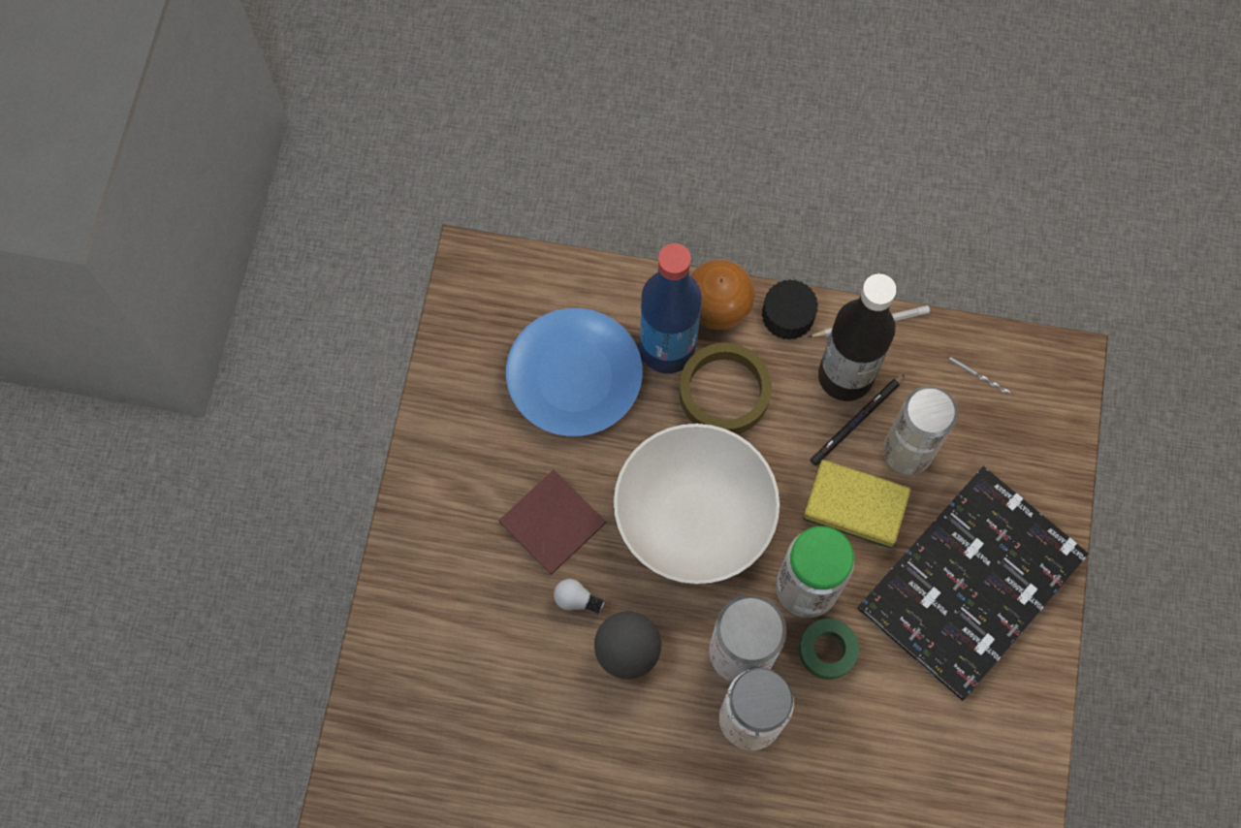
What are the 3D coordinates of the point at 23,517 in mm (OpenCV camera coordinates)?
(-954, 165, 2508)

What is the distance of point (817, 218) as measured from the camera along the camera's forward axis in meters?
2.68

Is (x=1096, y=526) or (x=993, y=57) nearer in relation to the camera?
(x=1096, y=526)

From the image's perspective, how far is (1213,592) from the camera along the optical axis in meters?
2.47

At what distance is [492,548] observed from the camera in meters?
1.61

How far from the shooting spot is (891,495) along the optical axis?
5.268 ft

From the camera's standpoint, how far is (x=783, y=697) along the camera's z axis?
4.687ft

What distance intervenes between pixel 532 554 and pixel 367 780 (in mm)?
275

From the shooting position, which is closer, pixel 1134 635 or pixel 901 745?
pixel 901 745

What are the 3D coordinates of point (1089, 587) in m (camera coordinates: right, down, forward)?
(0.738, 0.273, 2.471)

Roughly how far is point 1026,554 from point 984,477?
89 mm

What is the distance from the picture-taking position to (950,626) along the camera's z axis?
5.160 ft

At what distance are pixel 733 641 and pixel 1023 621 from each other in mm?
321

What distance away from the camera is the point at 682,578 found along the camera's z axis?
1554 mm

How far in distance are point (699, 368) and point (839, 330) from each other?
7.66 inches

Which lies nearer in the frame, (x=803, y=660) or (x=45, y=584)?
(x=803, y=660)

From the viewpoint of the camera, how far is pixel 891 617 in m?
1.58
